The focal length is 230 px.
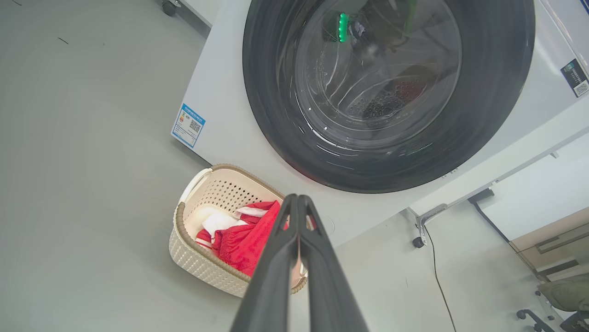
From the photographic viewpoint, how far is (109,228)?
378mm

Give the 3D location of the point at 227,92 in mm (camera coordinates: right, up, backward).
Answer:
(-150, 188, -503)

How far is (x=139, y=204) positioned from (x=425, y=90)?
1.947 ft

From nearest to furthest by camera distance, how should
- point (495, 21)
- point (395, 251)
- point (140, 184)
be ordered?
1. point (495, 21)
2. point (140, 184)
3. point (395, 251)

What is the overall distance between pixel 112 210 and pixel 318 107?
0.441m

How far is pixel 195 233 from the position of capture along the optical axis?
496mm

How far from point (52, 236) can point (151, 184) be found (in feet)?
0.590

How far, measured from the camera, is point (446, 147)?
425 mm

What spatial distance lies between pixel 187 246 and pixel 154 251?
122mm

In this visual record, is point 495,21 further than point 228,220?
No

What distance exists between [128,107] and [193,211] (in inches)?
10.98

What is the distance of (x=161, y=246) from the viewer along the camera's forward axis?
431 mm

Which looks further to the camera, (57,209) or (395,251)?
(395,251)

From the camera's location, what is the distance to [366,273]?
819 millimetres

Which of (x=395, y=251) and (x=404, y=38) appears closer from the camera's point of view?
(x=404, y=38)

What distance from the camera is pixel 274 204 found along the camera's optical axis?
0.516 metres

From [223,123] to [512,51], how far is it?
0.547 metres

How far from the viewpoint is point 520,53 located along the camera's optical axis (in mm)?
312

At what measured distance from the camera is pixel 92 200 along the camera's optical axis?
37.7cm

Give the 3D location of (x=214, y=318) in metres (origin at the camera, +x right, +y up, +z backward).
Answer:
(-0.164, -0.288, -0.454)

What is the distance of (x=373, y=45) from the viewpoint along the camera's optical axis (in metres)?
0.431

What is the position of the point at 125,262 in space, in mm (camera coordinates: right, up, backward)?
(-287, -144, -376)

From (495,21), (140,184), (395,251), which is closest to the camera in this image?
(495,21)
